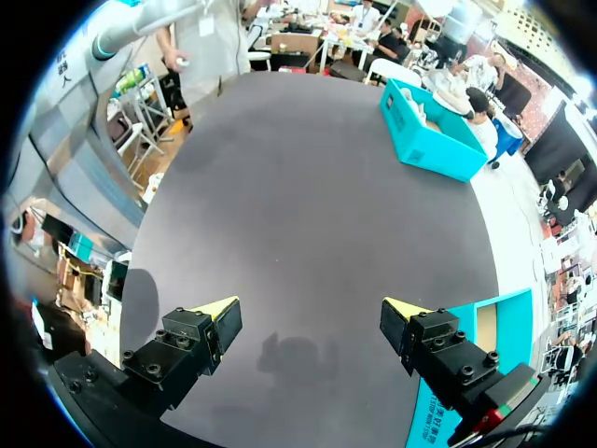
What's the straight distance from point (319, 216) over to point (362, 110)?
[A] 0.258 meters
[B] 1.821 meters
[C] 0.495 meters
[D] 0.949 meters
C
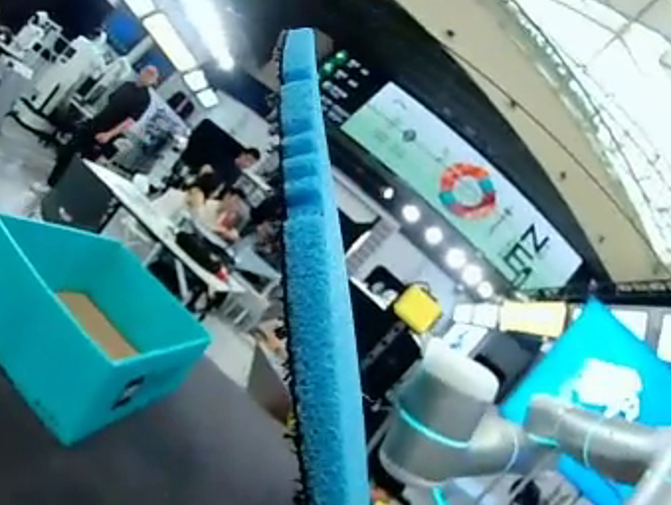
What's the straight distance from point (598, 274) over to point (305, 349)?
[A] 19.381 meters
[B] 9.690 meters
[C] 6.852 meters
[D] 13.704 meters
C
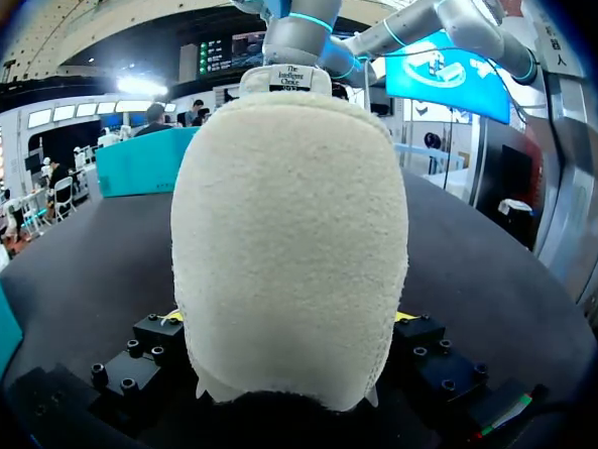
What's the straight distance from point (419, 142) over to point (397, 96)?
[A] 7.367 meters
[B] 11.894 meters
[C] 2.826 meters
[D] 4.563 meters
C
